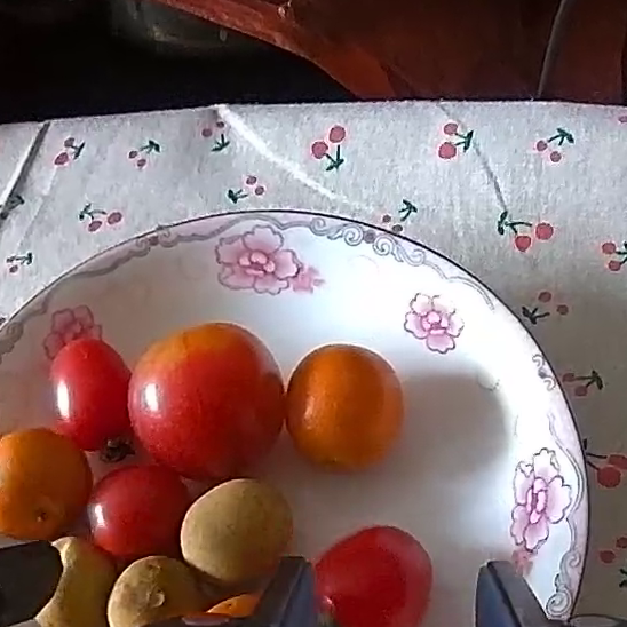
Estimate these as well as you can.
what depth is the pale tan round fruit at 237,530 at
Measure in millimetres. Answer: 210 millimetres
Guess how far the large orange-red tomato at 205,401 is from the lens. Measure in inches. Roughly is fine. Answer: 9 inches
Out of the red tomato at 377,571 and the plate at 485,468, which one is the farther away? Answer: the plate
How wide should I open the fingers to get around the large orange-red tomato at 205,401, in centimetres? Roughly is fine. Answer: 4 centimetres
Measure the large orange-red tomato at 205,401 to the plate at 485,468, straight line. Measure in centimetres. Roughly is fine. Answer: 8 centimetres
